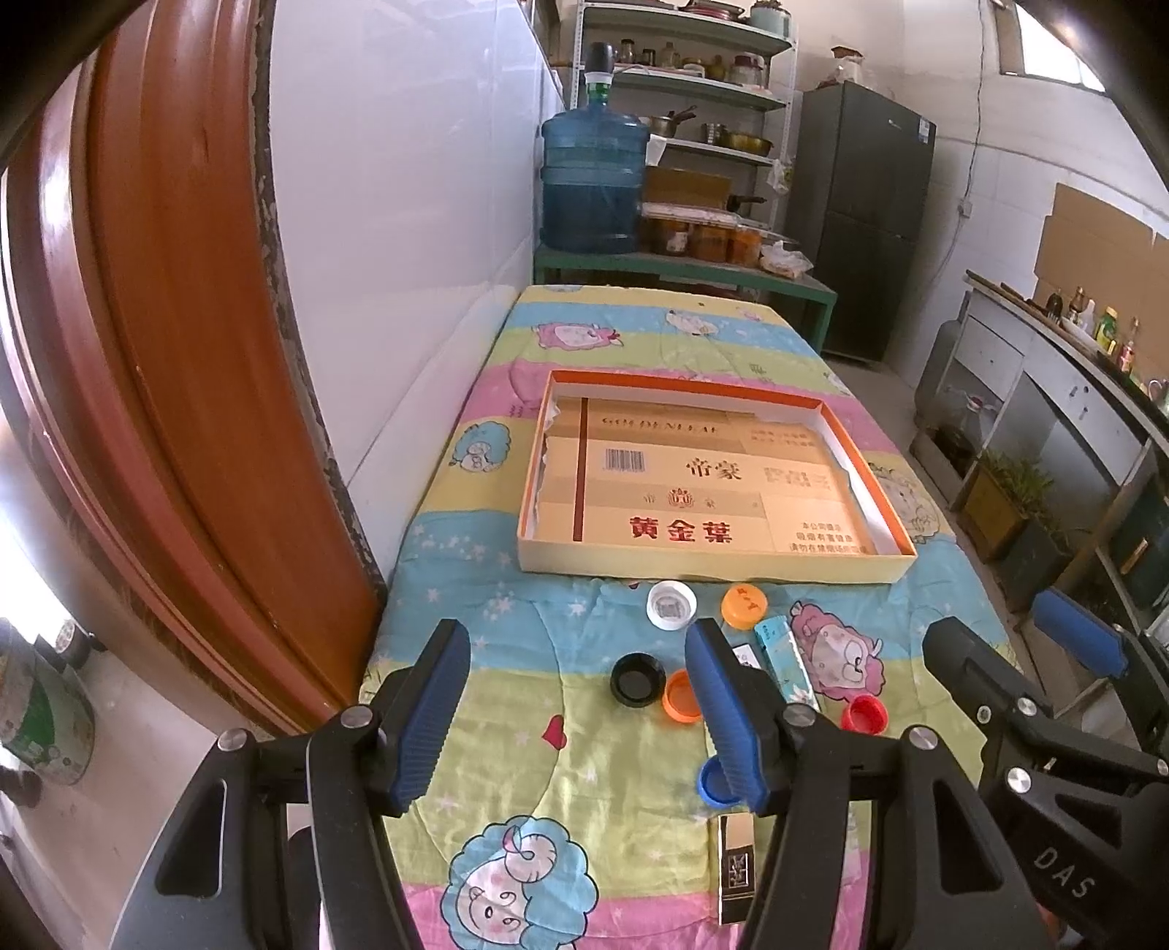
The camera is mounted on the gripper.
1. Quick one: is the white cap seen at (671, 605) under 0.069 m wide? Answer yes or no.
Yes.
